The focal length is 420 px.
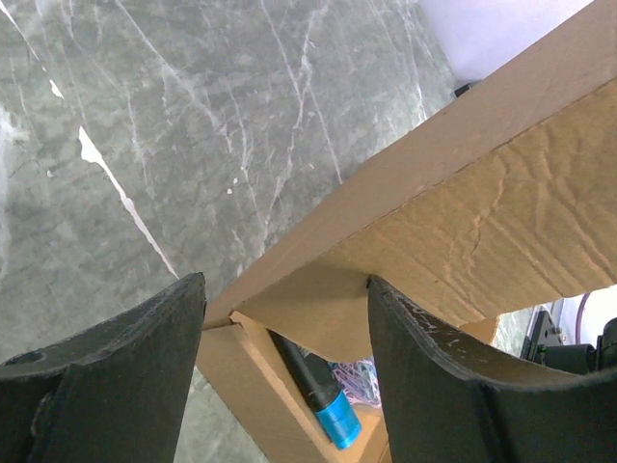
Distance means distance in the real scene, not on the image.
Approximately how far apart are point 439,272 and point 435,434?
0.225 feet

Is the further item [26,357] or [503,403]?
[26,357]

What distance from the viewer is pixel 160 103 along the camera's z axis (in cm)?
27.1

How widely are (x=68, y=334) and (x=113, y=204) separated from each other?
0.073 meters

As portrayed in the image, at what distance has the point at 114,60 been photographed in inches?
10.08

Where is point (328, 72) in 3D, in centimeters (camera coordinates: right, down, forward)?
(2.0, -15.9, 41.8)

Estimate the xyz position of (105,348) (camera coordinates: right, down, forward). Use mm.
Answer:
(-40, 23, 81)

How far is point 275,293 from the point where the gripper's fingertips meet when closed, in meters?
0.017

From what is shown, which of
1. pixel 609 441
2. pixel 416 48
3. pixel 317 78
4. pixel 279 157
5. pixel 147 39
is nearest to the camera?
pixel 609 441

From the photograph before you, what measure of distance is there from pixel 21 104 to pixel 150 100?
7.4cm

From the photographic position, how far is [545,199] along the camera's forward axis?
0.109 m

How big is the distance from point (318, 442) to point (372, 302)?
0.126m

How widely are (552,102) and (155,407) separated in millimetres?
122

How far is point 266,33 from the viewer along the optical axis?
1.206 ft

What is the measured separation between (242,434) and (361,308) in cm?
13.9

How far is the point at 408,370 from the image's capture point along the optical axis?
9.3cm

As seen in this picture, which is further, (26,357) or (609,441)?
(26,357)

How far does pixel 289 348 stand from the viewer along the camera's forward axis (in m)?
0.268

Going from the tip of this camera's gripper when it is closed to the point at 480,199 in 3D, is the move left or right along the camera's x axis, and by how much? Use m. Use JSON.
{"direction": "right", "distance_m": 0.055}

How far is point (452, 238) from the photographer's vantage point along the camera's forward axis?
0.411 feet

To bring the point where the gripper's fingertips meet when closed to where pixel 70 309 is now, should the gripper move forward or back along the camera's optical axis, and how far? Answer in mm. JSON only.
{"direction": "forward", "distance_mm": 52}

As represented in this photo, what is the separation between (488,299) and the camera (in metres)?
0.140

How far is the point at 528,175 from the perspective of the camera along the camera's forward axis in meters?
0.106

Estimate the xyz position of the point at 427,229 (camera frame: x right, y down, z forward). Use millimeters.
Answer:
(35, -1, 125)

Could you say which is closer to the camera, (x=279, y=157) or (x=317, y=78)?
(x=279, y=157)

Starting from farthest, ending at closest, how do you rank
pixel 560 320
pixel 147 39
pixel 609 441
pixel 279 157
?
pixel 560 320, pixel 279 157, pixel 147 39, pixel 609 441

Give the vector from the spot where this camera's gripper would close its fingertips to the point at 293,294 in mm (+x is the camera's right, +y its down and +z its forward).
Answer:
(2, 6, 12)
